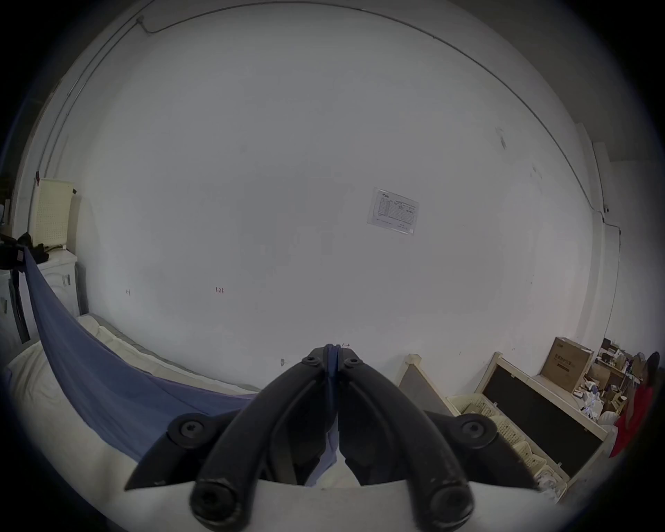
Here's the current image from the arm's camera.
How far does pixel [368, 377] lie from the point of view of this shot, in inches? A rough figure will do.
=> 3 inches
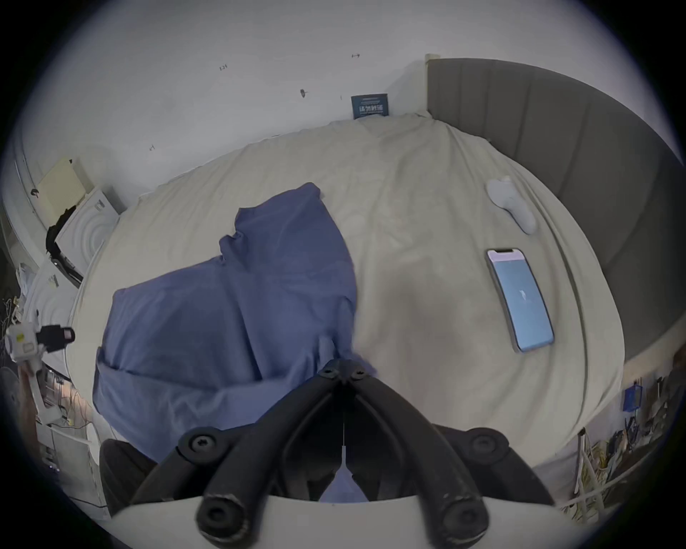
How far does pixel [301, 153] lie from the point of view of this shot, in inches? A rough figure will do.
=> 21 inches
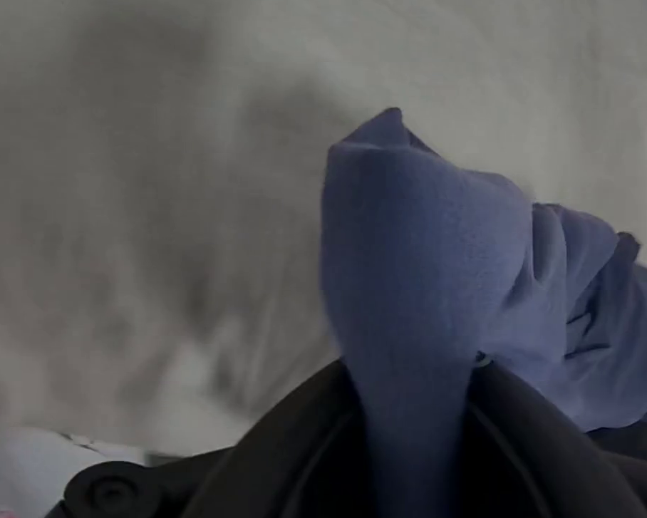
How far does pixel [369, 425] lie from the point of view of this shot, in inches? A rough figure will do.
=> 3 inches
